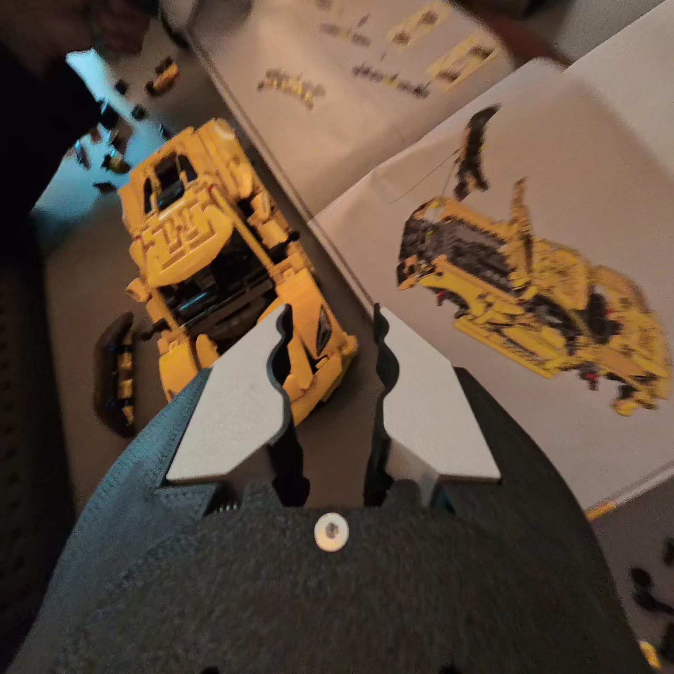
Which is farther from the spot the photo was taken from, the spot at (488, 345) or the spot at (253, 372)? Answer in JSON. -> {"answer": "spot at (488, 345)"}
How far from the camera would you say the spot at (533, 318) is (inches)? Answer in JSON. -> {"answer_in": 7.1}
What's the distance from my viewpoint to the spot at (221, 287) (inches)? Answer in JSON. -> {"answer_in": 8.0}
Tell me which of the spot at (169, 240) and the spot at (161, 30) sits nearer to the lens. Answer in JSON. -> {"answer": "spot at (169, 240)"}
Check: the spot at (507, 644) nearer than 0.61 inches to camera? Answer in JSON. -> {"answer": false}
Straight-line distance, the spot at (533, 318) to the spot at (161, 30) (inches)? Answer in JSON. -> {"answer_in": 22.2}
